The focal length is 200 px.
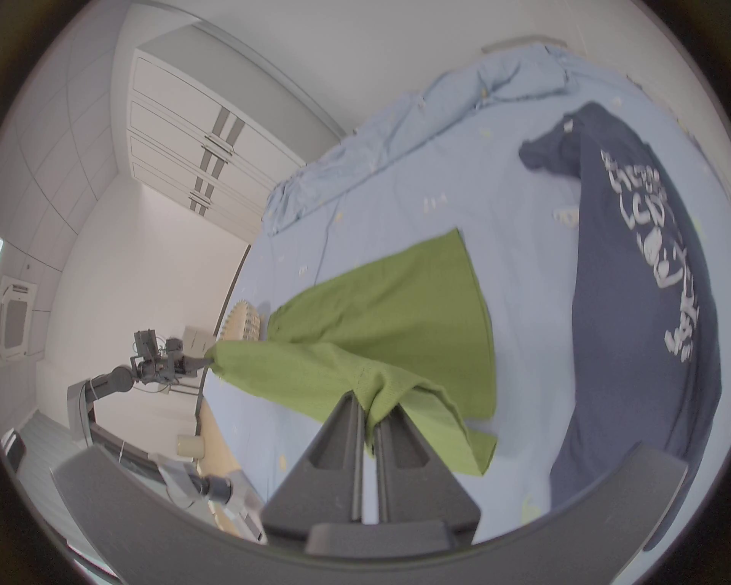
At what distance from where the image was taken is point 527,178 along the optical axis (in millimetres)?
232

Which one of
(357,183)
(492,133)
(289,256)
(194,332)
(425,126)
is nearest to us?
(492,133)

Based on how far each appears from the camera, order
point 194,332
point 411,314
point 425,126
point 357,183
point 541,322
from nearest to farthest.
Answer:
point 541,322, point 411,314, point 425,126, point 357,183, point 194,332

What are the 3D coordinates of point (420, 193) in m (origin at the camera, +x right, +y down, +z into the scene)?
(0.115, -0.203, 0.373)

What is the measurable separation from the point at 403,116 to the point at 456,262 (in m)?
0.513

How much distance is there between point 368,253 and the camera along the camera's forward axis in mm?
403

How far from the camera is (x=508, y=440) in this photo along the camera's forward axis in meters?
0.147

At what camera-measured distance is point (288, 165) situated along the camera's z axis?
1.129 m

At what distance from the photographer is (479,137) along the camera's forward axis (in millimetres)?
326

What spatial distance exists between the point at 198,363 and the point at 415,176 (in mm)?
643

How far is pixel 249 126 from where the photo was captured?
845 millimetres

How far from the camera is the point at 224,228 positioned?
1.989 meters

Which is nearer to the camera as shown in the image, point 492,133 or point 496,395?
point 496,395

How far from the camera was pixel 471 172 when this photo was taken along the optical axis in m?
0.308

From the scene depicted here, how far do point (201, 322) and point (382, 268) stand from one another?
3.310m

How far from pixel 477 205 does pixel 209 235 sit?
295.7cm

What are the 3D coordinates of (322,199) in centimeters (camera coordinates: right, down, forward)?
(-15.4, -34.1, 67.7)

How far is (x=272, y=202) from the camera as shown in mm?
1028

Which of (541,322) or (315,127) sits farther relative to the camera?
(315,127)

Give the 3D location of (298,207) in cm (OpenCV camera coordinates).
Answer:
(-27.7, -35.6, 76.5)

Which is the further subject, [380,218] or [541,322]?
[380,218]

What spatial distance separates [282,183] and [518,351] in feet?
4.289

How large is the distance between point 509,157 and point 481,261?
0.226 metres
